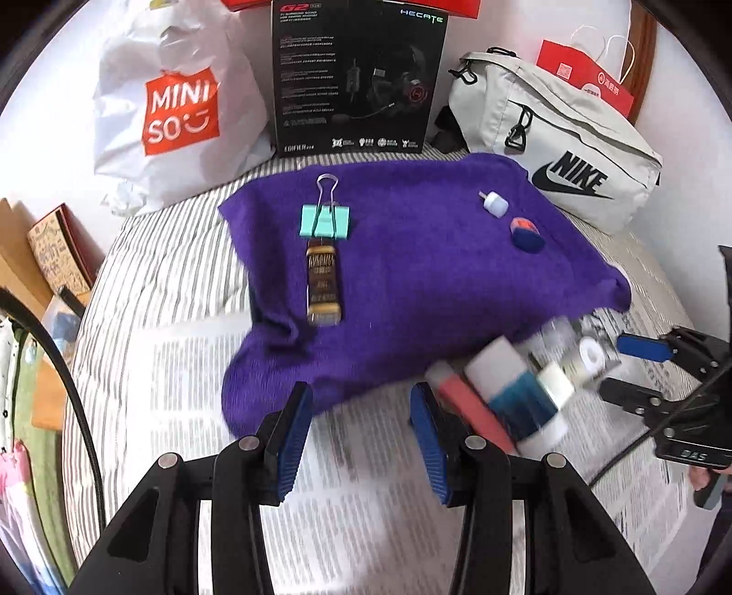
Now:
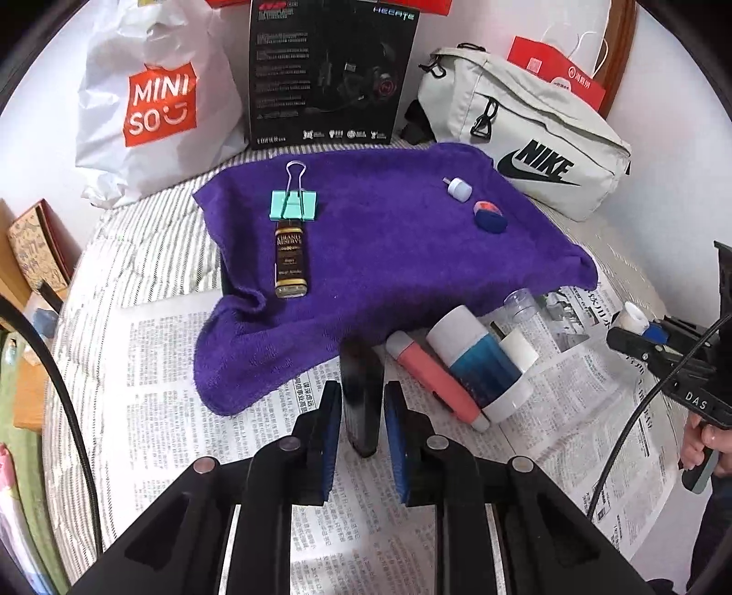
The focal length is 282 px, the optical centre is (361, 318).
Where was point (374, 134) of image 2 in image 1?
[405, 142]
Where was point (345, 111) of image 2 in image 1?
[375, 119]
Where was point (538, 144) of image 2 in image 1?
[572, 156]
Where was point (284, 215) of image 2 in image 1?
[315, 233]
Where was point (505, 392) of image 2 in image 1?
[541, 428]
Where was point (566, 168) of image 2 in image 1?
[600, 181]
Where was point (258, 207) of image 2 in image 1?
[288, 223]
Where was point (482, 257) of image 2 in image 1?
[520, 279]
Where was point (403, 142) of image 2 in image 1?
[435, 151]
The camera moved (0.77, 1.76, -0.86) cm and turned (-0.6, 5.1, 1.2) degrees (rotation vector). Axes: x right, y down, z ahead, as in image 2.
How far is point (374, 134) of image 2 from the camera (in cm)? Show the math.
Same point in image 1: (405, 142)
Lens distortion: too large to triangulate
Estimated depth ≈ 35.5 cm
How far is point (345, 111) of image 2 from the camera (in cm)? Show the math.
Same point in image 1: (375, 119)
Lens distortion: too large to triangulate
Estimated depth ≈ 31.3 cm
